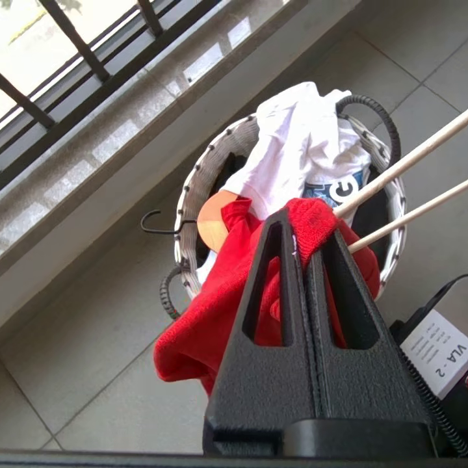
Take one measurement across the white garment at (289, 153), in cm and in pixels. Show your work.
True span ≈ 18.5 cm
Edge pixels: (241, 169), (355, 133)
Span in pixels = sqrt((355 - 241)^2 + (169 - 133)^2) = 120 px
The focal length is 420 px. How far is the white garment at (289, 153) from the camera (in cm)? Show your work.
Depth = focal length * true span / span in pixels = 420 * 18.5 / 120 = 64.8 cm
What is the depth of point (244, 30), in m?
0.821
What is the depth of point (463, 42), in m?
1.069
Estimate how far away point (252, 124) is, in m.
0.695
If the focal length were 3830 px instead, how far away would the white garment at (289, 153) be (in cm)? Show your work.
Depth = focal length * true span / span in pixels = 3830 * 18.5 / 120 = 590.5 cm
